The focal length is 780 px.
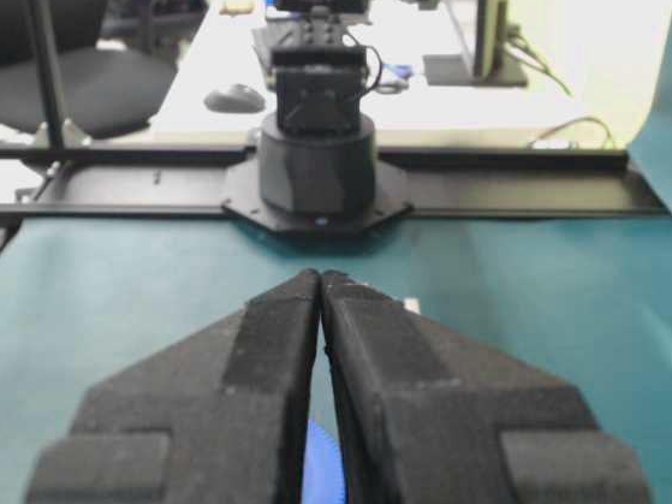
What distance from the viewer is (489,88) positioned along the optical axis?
48.67 inches

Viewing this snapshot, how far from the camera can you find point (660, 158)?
0.86 metres

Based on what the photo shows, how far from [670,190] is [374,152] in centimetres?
32.1

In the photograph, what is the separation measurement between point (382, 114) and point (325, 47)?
1.481 ft

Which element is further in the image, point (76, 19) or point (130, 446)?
point (76, 19)

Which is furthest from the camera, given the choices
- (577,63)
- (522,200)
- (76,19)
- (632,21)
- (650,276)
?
(76,19)

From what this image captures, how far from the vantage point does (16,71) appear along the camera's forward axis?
1964 mm

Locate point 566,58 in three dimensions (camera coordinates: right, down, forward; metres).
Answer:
(0.379, -0.318, 1.299)

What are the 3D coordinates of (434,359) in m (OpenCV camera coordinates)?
(0.013, 0.014, 0.104)

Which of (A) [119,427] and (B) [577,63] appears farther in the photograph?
(B) [577,63]

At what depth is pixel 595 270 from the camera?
742 mm

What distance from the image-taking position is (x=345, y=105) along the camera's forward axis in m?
0.70

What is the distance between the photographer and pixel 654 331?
65.6 cm

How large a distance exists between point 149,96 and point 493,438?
6.002 ft

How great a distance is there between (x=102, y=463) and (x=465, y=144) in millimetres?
987

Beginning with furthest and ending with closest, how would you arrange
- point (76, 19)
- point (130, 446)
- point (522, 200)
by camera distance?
point (76, 19)
point (522, 200)
point (130, 446)

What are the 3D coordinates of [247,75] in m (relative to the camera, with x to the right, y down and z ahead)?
(-0.142, -0.282, 1.248)

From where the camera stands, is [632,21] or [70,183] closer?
[70,183]

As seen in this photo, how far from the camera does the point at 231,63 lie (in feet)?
4.28

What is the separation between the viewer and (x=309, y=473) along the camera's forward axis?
0.48 m

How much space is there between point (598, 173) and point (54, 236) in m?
0.62

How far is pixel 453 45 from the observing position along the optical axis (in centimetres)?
144.5

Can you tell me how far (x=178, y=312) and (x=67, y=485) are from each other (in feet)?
1.94
